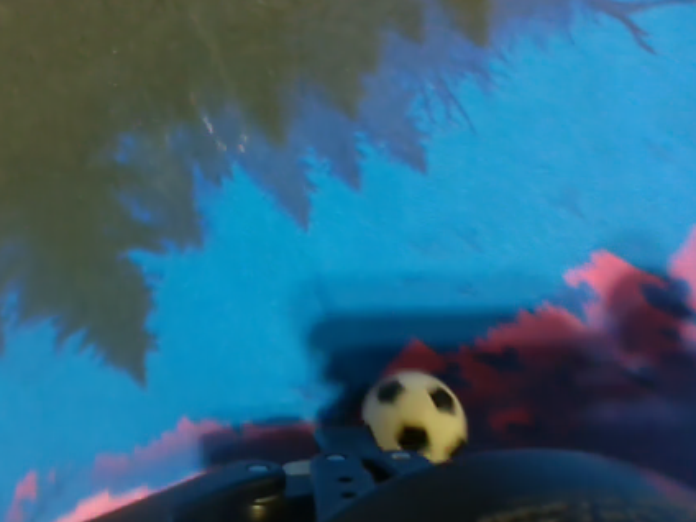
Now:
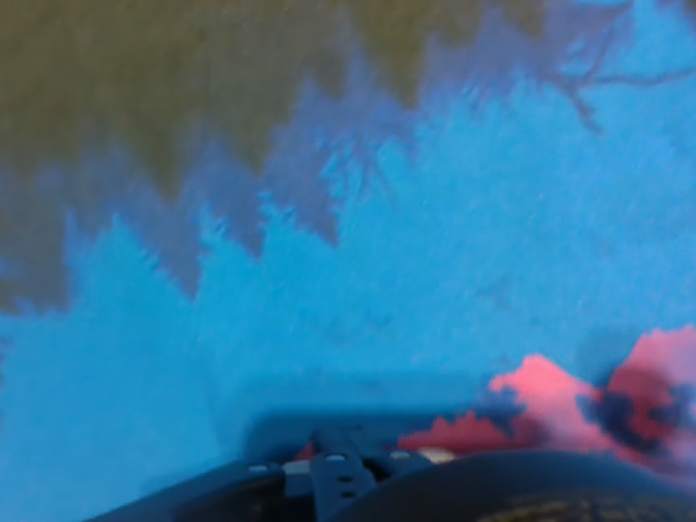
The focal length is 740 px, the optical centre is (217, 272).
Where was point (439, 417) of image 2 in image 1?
[521, 309]
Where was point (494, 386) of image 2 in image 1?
[569, 279]
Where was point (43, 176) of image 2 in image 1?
[172, 136]
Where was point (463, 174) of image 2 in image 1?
[532, 100]
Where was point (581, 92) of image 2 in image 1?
[634, 18]
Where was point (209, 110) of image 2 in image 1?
[307, 66]
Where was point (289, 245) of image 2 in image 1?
[384, 175]
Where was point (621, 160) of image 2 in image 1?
[673, 74]
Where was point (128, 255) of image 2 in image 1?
[248, 196]
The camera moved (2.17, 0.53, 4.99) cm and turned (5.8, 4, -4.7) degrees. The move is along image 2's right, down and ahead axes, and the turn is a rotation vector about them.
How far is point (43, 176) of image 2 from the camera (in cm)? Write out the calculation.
Same point in image 1: (172, 136)
Lens distortion: small
Corrected for the turn = (172, 136) rotated by (-5.8, -4, 4.7) degrees = (129, 206)
Shift in x = 129 − 43 = 86 px
Pixels from centre = 129 − 217 = -88 px
Depth = (focal length × move right − pixels from centre × move ahead) / shift = (740 × 2.17 − (-88) × 4.99) / 86 = (1605.8 − (-439.12)) / 86 = 2044.92 / 86 = 23.8 cm
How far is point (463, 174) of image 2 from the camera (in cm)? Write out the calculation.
Same point in image 1: (532, 100)
Lens distortion: small
Corrected for the turn = (532, 100) rotated by (-5.8, -4, 4.7) degrees = (478, 204)
Shift in y = 204 − 174 = 30 px
Pixels from centre = 204 − 272 = -68 px
Depth = (focal length × move down − pixels from centre × move ahead) / shift = (740 × 0.53 − (-68) × 4.99) / 30 = (392.2 − (-339.32)) / 30 = 731.52 / 30 = 24.4 cm
